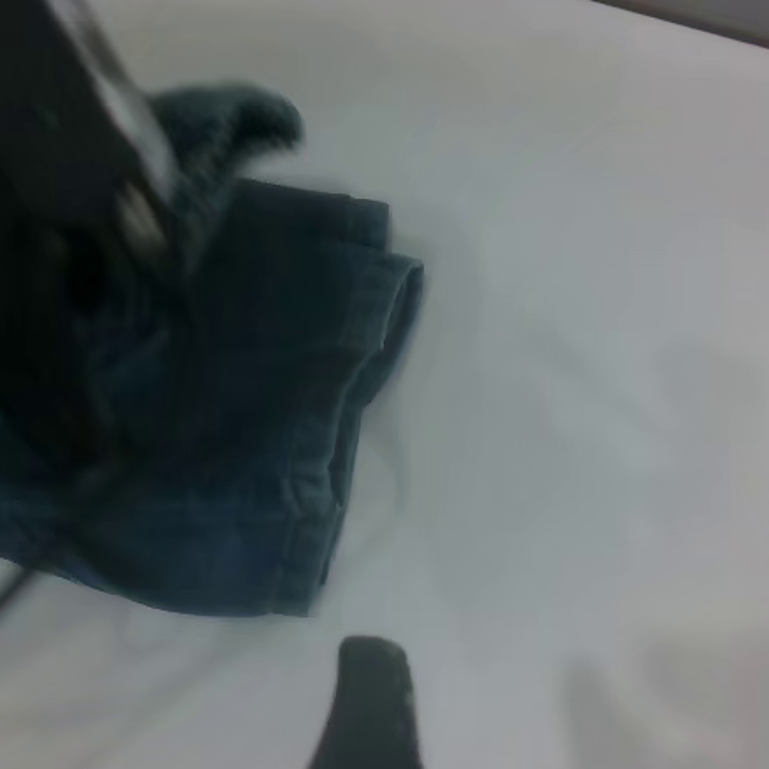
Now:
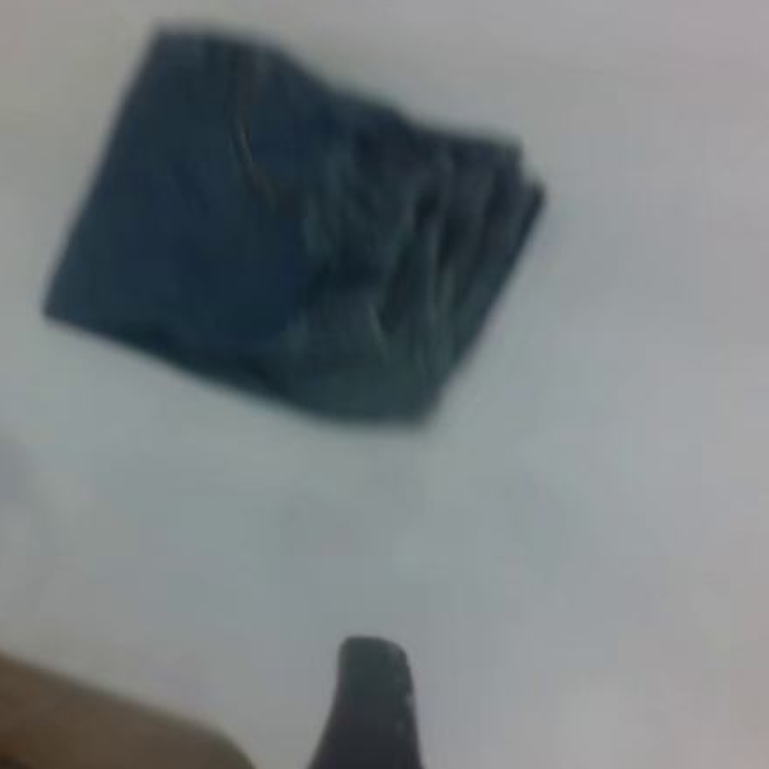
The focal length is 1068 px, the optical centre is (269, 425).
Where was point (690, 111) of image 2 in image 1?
[746, 434]
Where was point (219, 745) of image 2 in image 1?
out of view
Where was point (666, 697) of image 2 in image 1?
out of view
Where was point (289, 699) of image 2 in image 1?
out of view
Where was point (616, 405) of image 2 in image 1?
out of view
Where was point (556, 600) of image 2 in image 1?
out of view
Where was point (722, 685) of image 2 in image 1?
out of view
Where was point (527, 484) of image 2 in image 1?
out of view
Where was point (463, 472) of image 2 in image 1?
out of view
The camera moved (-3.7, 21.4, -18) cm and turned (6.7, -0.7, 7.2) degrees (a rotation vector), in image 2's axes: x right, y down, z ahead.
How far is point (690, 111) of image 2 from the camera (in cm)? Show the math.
In image 1: (746, 434)
Lens distortion: small
Corrected for the turn = (746, 434) rotated by (-6.7, 0.7, -7.2) degrees = (769, 498)
Shift in y = 498 − 111 = 387 px
Pixels from centre = 498 − 425 = 73 px
Depth = (focal length × move down − pixels from centre × move ahead) / shift = (1068 × 21.4 − 73 × (-18)) / 387 = (22855.2 − (-1314)) / 387 = 24169.2 / 387 = 62.5 cm
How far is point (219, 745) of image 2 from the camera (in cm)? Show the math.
In image 1: out of view, so can't triangulate
Depth by eye ≈ 57.1 cm
